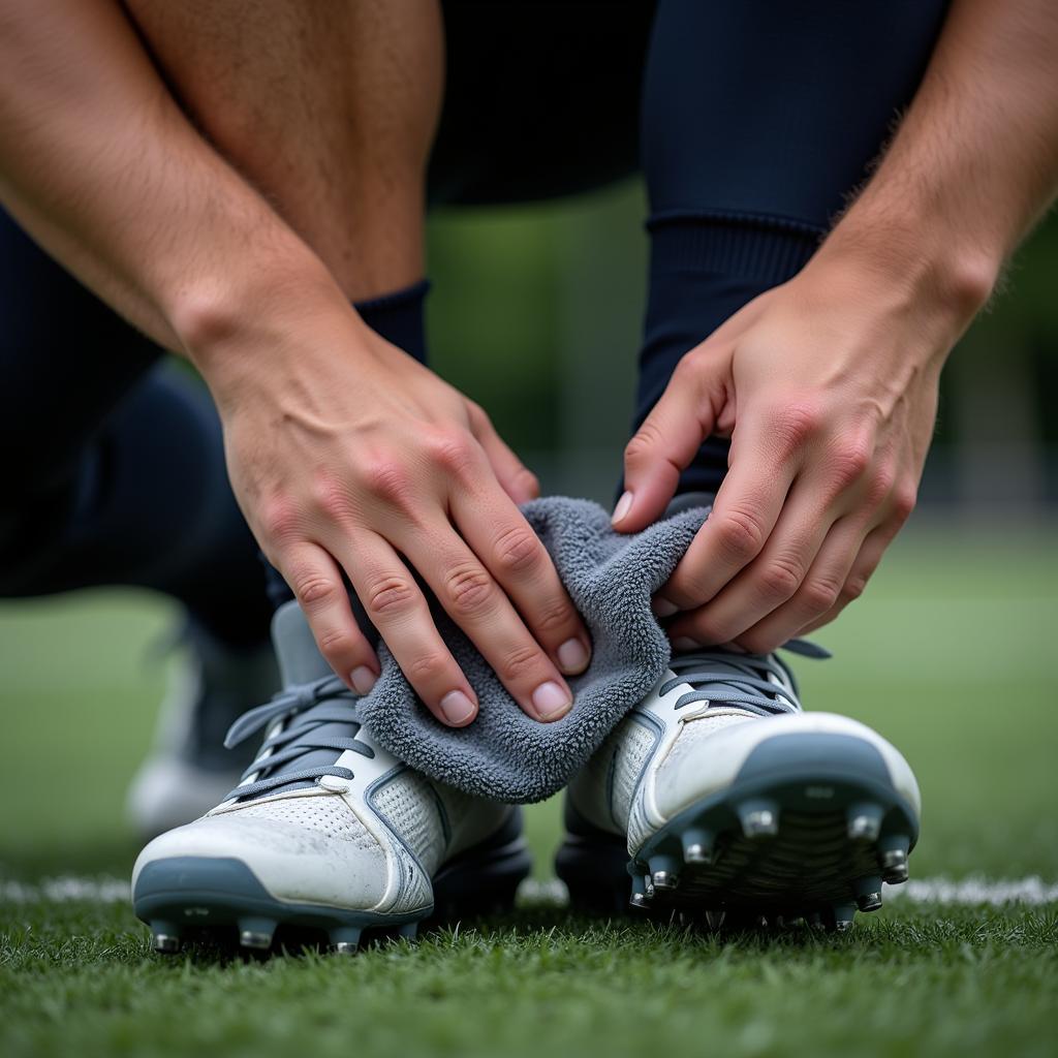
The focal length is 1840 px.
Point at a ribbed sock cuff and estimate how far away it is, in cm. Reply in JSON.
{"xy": [732, 245], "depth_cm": 73.8}
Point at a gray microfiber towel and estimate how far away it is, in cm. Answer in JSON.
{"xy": [597, 692], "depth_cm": 68.9}
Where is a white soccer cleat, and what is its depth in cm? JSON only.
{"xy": [325, 832], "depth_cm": 64.6}
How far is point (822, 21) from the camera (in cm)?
73.4
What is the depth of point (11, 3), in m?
0.697
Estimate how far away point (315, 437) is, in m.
0.684
